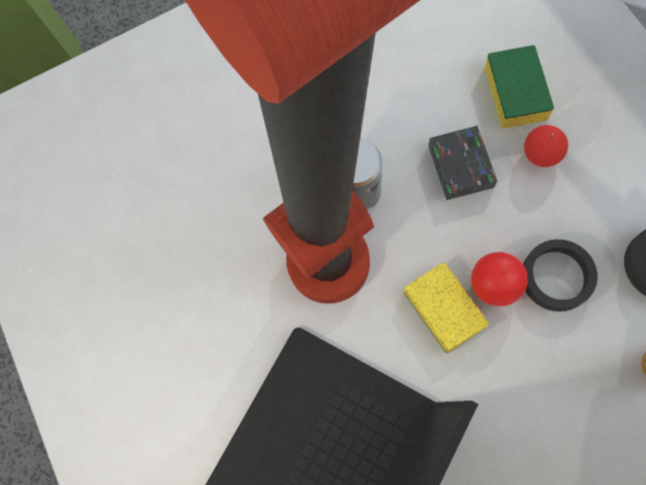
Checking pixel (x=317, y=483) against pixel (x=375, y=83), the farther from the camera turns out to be pixel (x=375, y=83).
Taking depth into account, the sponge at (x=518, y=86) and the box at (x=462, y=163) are 5.9 in apart.
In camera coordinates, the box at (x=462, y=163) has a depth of 38.8 in.
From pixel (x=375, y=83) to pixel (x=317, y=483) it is 24.2 in.
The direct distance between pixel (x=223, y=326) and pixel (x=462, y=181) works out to 16.3 in.
